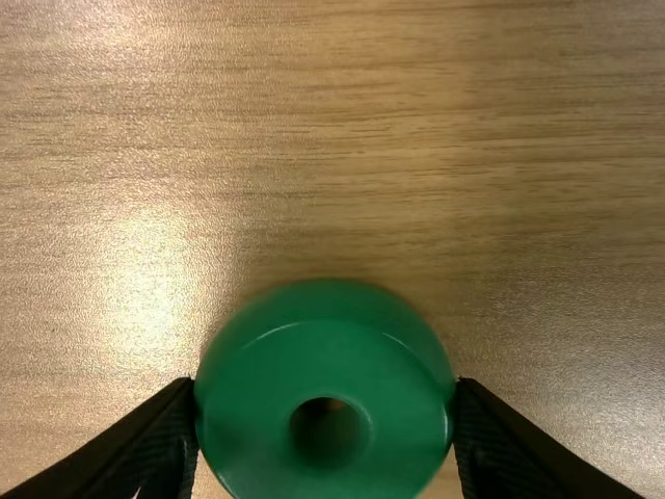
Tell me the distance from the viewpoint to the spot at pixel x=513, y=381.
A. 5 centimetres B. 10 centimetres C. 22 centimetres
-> B
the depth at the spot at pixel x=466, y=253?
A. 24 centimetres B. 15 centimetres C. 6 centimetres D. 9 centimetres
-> D
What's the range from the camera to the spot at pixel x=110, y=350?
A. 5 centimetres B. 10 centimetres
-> B
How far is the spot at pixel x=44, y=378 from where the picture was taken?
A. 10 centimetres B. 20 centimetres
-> A
